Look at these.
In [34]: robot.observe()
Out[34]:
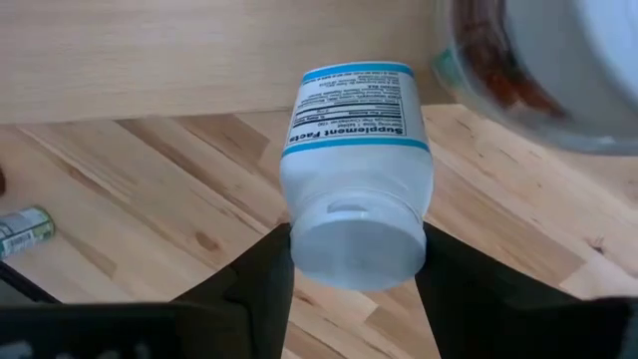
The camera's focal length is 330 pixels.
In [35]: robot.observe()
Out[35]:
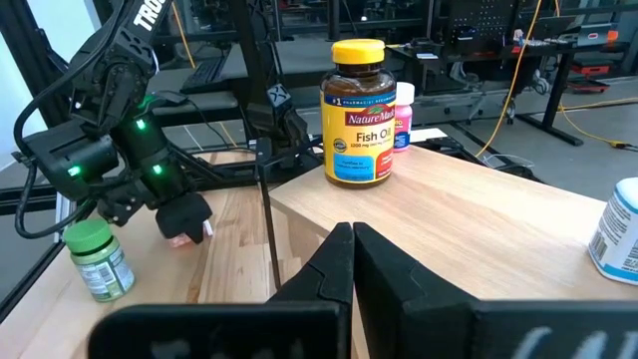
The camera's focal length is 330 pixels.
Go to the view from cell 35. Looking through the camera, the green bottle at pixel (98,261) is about 375 millimetres away.
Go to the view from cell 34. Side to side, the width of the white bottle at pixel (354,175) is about 44 millimetres.
